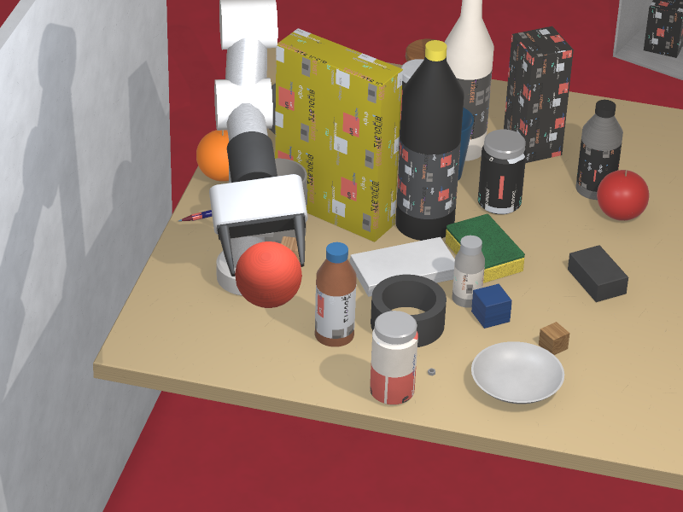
The box located at (340, 130) sits 3.10 m from the camera.
The cube located at (554, 338) has a depth from the camera of 2.97 m.
Comparing how far the spot at pixel (210, 21) and the spot at pixel (247, 23) are from the camera, the nearer is the spot at pixel (247, 23).
